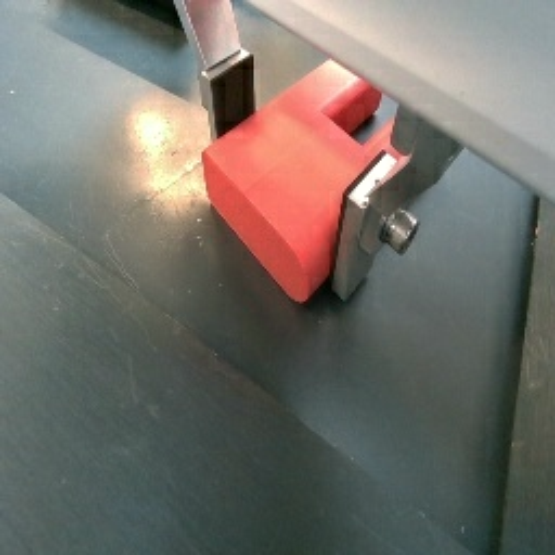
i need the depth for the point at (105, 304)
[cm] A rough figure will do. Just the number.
11

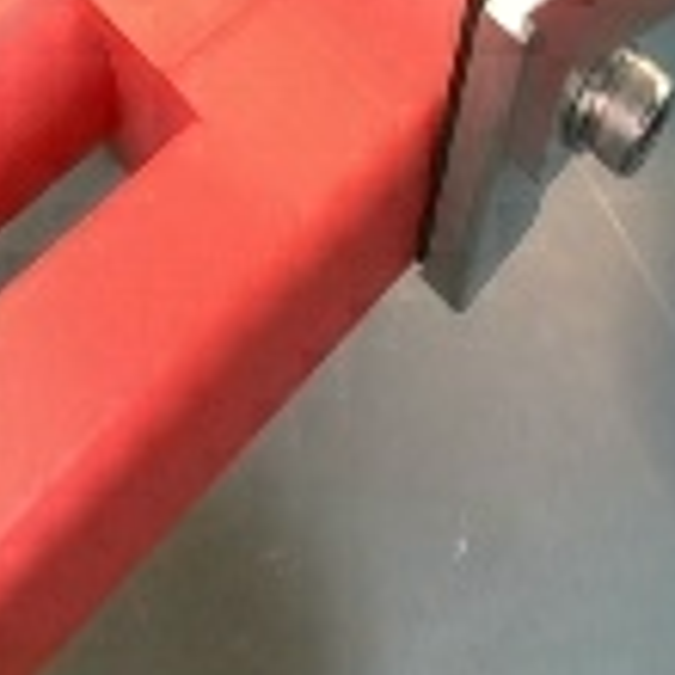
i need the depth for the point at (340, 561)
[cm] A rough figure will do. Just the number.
23

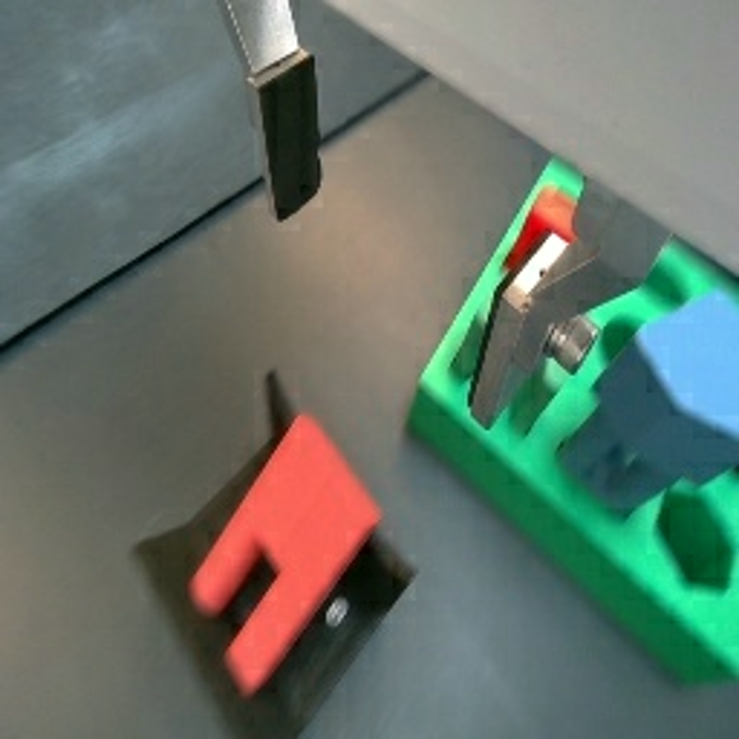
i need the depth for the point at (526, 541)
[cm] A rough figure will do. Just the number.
32

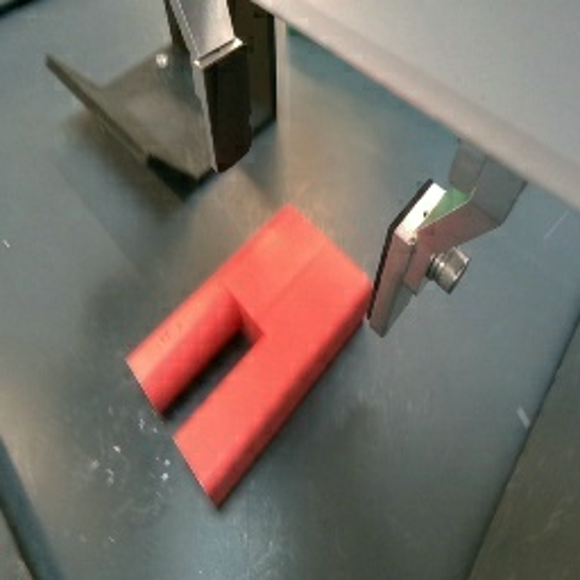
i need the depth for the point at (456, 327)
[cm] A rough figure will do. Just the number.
18

